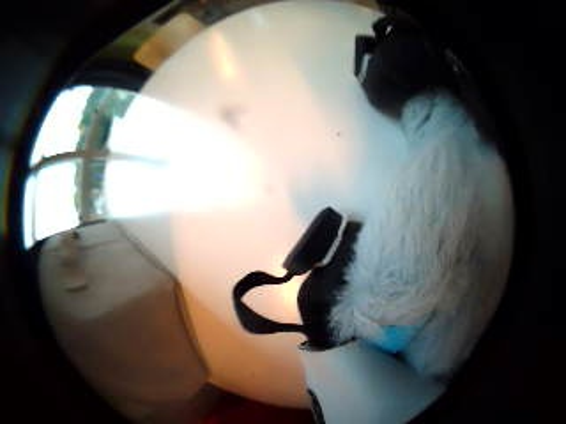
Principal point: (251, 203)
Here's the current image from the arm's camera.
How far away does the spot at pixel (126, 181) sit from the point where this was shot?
22.5 cm
